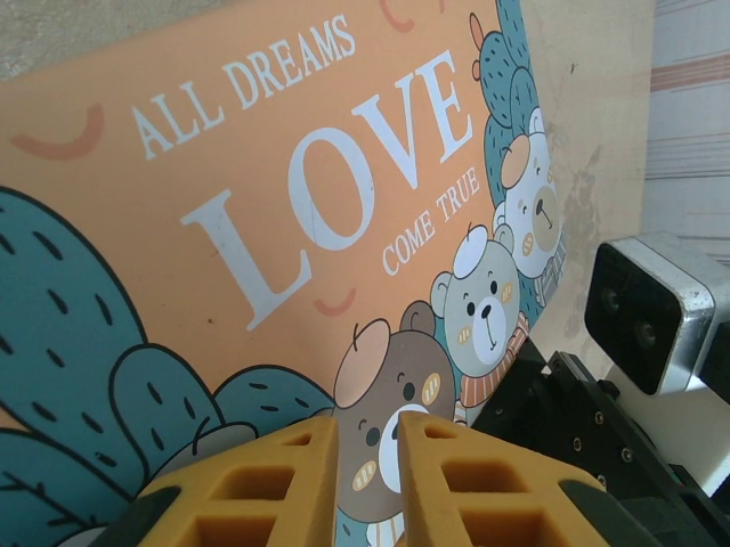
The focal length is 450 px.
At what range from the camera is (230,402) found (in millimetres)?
80

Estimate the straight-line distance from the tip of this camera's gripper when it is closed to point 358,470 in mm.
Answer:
18

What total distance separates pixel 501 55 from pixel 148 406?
0.428 feet

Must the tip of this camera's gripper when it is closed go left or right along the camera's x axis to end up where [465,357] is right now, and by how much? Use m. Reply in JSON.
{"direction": "right", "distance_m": 0.031}

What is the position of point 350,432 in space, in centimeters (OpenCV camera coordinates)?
(-0.2, 3.8, 10.3)

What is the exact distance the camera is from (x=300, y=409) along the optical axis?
0.09 m

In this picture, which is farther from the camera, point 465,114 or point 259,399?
point 465,114

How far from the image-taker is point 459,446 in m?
0.07

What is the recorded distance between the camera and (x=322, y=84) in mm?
87

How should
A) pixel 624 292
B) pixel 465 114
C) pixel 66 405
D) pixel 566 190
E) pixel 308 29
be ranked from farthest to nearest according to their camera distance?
pixel 566 190 > pixel 624 292 > pixel 465 114 > pixel 308 29 > pixel 66 405

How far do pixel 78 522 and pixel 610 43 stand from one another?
0.48m

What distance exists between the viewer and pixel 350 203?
9.6cm

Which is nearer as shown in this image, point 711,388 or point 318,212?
point 318,212

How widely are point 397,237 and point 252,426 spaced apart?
53 mm

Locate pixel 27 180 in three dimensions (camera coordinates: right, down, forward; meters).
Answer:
(-0.043, -0.012, 0.056)

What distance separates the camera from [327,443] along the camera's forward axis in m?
0.08

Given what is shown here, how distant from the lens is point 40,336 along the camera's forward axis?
2.32 inches

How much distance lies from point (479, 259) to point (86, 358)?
0.10 metres

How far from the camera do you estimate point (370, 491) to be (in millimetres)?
109

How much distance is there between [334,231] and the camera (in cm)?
9.3

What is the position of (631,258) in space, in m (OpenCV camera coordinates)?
(0.087, -0.004, 0.141)

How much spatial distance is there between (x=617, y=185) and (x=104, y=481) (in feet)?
1.61

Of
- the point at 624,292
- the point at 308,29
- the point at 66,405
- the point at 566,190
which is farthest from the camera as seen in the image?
the point at 566,190

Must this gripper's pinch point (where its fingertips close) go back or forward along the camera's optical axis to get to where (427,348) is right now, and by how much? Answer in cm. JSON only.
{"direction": "forward", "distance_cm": 2.7}

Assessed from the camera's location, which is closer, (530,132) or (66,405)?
(66,405)

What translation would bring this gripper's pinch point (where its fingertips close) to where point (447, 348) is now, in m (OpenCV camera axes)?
(0.024, -0.012, 0.034)

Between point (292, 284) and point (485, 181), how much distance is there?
7.4 cm
